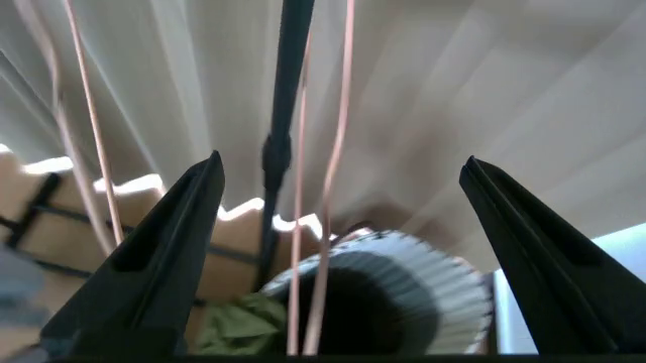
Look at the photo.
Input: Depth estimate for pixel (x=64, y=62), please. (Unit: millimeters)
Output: 624 mm
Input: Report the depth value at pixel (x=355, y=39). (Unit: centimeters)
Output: 52.0 cm
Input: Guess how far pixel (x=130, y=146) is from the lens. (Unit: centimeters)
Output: 89.3 cm
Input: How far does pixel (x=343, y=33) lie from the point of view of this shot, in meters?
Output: 0.506 m
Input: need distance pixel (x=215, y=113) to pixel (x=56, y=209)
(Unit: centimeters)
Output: 65.3 cm
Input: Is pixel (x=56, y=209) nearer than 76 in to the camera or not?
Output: yep
